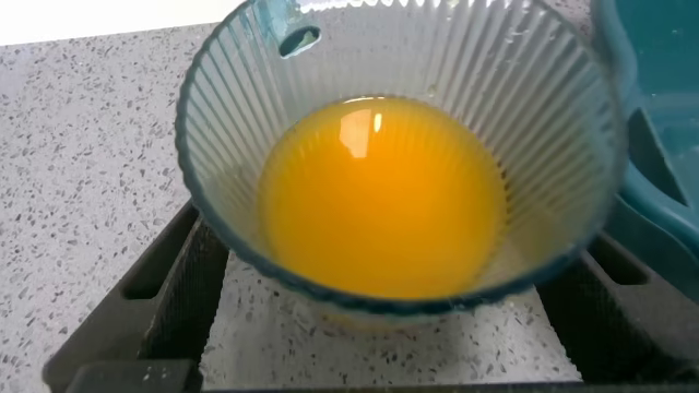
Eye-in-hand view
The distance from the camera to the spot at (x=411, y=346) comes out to 0.146 metres.
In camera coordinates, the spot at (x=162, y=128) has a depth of 0.201 metres.
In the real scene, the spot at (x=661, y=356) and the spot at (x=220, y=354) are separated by 0.142 metres, point to point.
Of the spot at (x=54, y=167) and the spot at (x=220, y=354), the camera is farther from the spot at (x=54, y=167).
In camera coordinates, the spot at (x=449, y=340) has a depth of 0.146 metres.
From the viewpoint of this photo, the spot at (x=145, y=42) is 0.234 metres away.
